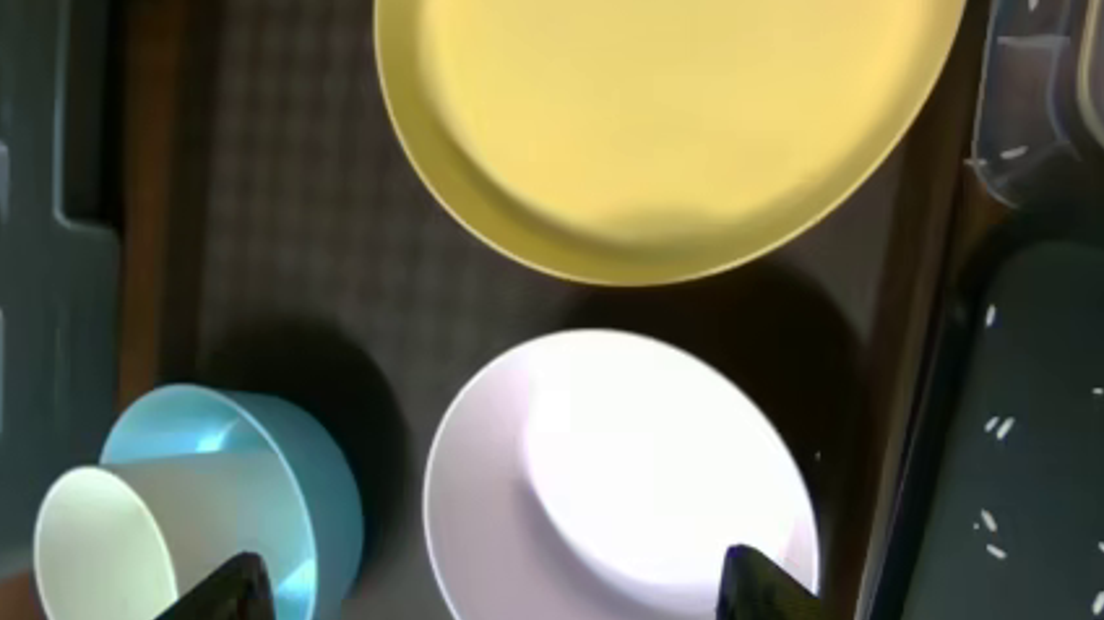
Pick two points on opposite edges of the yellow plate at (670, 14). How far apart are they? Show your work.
Real size ≈ 17.7 cm
Edges: (381, 66), (941, 66)
Size in the image = 941 − 381 = 560 px
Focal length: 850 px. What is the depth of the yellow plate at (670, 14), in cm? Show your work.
Distance = focal length × real size / size in the image = 850 × 17.7 / 560 = 26.9 cm
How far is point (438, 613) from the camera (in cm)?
32.8
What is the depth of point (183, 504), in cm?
28.4
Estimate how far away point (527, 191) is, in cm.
29.5
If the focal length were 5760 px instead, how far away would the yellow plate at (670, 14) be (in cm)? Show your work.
Distance = focal length × real size / size in the image = 5760 × 17.7 / 560 = 182.1 cm
